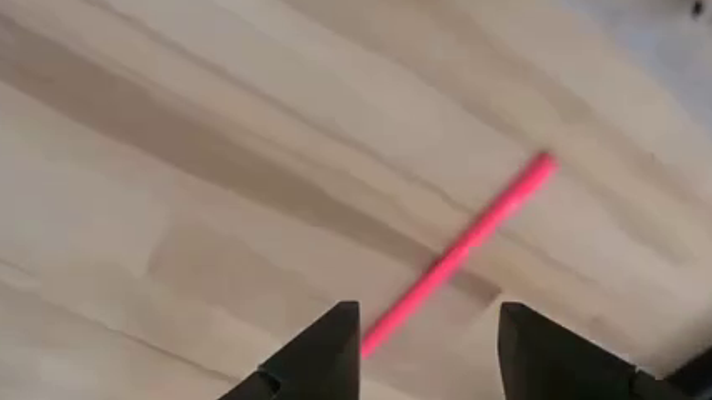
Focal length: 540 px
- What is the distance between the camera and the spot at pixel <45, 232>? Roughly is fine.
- around 26 cm
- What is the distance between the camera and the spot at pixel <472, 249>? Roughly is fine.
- around 25 cm
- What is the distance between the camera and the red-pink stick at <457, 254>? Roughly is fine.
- around 25 cm
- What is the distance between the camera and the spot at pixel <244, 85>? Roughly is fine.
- around 21 cm
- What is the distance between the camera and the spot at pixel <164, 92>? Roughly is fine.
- around 22 cm
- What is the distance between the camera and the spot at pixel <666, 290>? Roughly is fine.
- around 25 cm
